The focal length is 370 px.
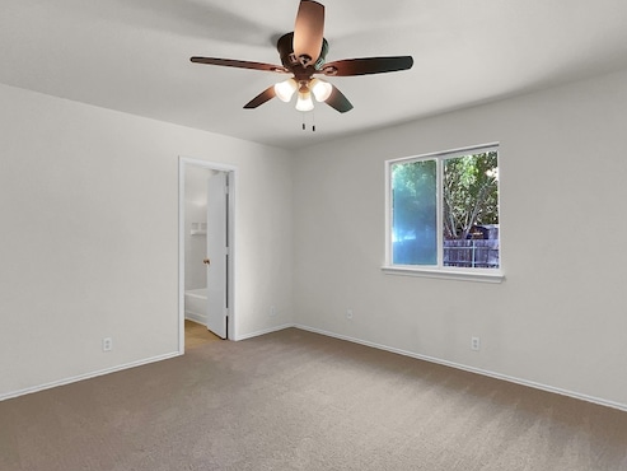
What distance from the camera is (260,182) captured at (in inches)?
198

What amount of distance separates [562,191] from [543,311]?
1.02 metres

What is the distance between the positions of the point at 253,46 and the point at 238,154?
2362 millimetres

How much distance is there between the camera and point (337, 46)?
2409 mm

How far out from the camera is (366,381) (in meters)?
3.34

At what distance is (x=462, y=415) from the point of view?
105 inches

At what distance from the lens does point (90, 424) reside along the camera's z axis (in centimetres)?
263

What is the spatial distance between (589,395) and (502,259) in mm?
1250

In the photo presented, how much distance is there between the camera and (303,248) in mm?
5266

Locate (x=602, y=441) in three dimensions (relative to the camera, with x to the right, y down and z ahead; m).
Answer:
(1.86, 1.32, 2.29)

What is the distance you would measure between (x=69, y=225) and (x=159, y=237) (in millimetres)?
831

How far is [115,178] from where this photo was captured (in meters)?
3.70

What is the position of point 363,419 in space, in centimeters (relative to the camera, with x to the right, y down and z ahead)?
(37, 134, 265)

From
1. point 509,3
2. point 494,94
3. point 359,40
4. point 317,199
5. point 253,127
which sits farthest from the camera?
point 317,199

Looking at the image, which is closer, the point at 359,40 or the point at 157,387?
the point at 359,40

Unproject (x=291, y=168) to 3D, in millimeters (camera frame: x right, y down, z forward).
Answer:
(-306, -975, 5413)

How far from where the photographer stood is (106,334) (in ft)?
11.9

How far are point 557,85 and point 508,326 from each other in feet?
6.89

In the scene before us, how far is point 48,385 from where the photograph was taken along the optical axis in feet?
10.7

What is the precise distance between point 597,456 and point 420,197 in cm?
271

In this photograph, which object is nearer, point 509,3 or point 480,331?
point 509,3

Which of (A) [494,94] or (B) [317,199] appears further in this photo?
(B) [317,199]

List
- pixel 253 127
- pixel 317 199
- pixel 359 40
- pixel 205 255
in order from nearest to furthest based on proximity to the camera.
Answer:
pixel 359 40
pixel 253 127
pixel 317 199
pixel 205 255
